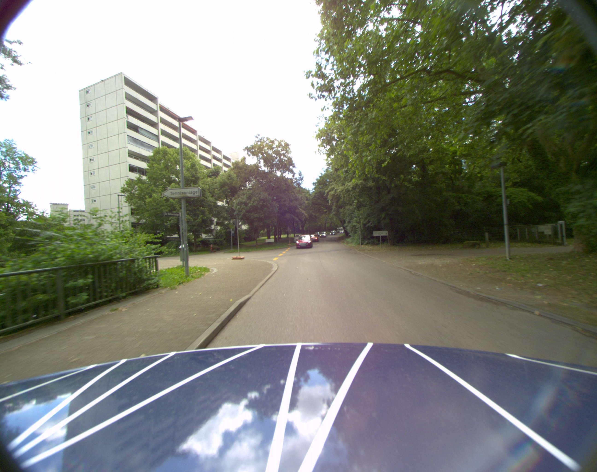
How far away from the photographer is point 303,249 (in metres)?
23.0

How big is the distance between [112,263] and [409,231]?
21737 mm

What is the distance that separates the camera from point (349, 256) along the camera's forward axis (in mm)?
14584

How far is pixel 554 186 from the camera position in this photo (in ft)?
26.9

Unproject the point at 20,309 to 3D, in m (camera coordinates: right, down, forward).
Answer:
(-5.23, 1.34, 3.93)

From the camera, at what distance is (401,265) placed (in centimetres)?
1004

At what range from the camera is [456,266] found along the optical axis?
28.8ft

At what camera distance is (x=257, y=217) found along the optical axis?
87.5 feet

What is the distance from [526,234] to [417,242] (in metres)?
7.45

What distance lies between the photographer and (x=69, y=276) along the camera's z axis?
410cm

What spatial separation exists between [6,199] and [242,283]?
35839 mm

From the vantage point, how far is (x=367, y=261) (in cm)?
1166

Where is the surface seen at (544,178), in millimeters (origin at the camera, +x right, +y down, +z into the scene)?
(9834, -2386, 8416)

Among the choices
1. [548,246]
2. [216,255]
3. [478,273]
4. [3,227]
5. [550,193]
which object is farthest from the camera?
[3,227]

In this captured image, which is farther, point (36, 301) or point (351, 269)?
point (351, 269)

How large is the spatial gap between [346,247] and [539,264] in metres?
16.0

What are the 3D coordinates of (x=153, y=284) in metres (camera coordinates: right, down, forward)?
(-4.15, 1.32, 5.97)

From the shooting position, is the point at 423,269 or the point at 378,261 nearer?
the point at 423,269

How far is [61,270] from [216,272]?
573cm

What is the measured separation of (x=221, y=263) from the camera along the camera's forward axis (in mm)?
13488

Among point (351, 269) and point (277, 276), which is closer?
point (277, 276)

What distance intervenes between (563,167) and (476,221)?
13813 millimetres

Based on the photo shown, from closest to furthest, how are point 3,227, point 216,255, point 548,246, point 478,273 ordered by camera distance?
point 478,273 → point 548,246 → point 216,255 → point 3,227
